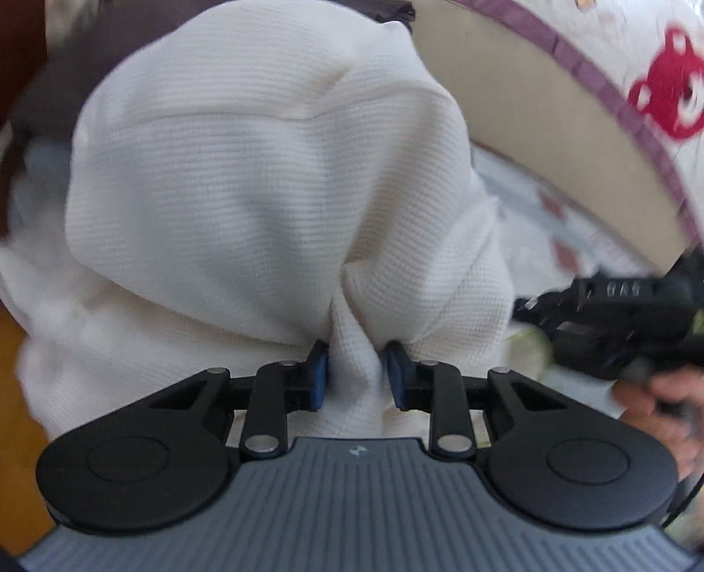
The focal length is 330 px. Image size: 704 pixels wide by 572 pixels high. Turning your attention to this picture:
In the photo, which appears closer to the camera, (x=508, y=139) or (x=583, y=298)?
(x=583, y=298)

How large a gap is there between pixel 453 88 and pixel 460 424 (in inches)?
22.35

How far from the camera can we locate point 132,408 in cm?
6.3

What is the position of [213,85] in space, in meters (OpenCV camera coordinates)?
(-0.048, -0.065, 0.090)

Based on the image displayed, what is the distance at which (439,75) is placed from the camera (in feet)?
1.545

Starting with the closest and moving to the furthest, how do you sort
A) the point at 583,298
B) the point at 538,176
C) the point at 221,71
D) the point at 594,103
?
the point at 221,71 → the point at 583,298 → the point at 594,103 → the point at 538,176

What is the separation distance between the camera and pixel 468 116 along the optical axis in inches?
20.22

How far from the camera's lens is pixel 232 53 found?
0.091 meters

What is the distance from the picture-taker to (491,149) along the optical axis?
54.4cm

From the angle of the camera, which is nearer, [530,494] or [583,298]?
[530,494]

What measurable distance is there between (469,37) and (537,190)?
299 mm

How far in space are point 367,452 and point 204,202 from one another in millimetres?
90

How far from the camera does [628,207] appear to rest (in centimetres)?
51.9

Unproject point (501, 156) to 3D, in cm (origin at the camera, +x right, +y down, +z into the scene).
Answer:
(27.1, -22.5, 54.1)

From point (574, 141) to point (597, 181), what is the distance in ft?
0.350

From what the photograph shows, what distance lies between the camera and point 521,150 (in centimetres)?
52.8

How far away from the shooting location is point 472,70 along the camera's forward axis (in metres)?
0.447

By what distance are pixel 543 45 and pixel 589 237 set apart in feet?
1.189

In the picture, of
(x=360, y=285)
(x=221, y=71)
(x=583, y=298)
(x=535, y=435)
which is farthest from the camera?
(x=583, y=298)

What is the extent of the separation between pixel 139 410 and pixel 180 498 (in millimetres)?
32

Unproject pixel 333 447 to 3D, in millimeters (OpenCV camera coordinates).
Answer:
(-5, 35, 61)

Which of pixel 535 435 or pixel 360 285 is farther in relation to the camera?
pixel 360 285

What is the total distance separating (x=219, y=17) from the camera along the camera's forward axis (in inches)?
3.54
